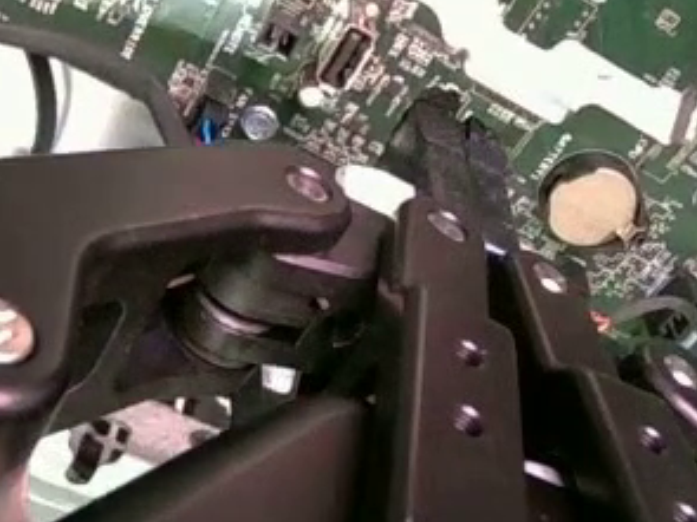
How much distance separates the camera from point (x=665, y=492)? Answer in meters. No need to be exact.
0.09 m.
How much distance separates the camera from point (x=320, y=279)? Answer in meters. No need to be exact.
0.11 m.
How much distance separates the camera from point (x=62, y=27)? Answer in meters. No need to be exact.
0.19 m.
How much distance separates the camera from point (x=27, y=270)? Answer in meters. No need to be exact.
0.08 m.
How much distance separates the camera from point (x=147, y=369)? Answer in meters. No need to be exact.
0.11 m.
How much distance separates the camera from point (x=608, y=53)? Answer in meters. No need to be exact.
0.19 m.
